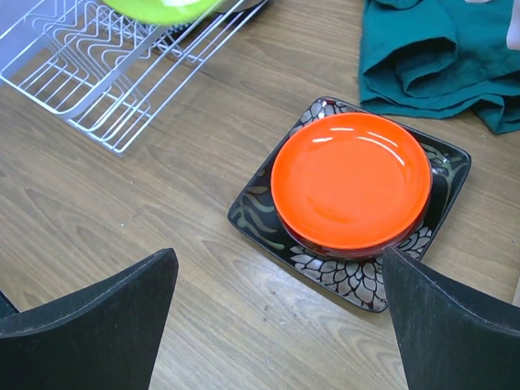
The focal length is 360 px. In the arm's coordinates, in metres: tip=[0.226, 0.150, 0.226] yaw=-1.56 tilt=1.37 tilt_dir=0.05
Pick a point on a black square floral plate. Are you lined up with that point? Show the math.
Black square floral plate: pixel (354, 280)
Where the gripper would land if lowered straight down: (329, 337)
Offset right in the image: about 0.029 m
Offset up in the image: about 0.047 m
Image right, in the arm's axes = (cos(yaw), sin(yaw)) = (cos(-1.56), sin(-1.56)) = (0.011, -1.000)
Image up, in the arm's axes = (-sin(yaw), cos(yaw)) = (1.000, 0.011)
Move = offset right * image right + offset up * image up = 0.029 * (0.011, -1.000) + 0.047 * (1.000, 0.011) = (0.047, -0.028) m
New position = tip + move = (0.226, 0.150) + (0.047, -0.028) = (0.273, 0.122) m
Length of the move = sqrt(0.047^2 + (-0.028)^2) = 0.055 m
Lined up (within 0.02 m)? 0.055 >= 0.02, so no
